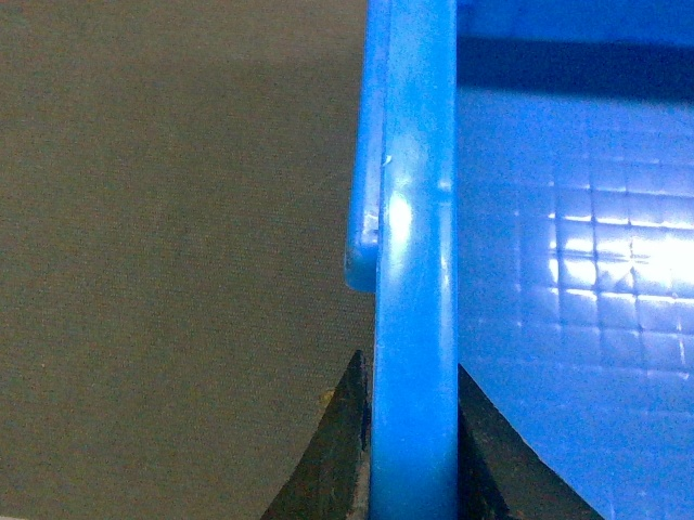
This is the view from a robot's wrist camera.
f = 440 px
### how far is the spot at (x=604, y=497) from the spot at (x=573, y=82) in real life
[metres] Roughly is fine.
0.24 metres

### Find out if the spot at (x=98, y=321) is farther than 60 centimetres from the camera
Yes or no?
No

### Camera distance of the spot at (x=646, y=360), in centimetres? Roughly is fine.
23 centimetres

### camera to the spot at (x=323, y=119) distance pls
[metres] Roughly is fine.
0.29 metres

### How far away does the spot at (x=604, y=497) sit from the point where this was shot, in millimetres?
213 millimetres

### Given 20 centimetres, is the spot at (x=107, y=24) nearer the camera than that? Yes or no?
No

